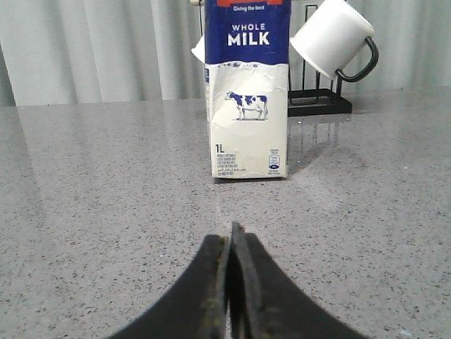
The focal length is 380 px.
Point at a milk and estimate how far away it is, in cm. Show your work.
Location: (248, 94)
Edge pixels: (205, 89), (287, 89)
Apparent size = 287 - 205 = 82 px
True size ~ 7.3 cm
Depth = focal length * true size / apparent size = 380 * 7.3 / 82 = 33.8 cm
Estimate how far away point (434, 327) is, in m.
0.200
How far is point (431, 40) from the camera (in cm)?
75.0
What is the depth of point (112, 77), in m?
0.757
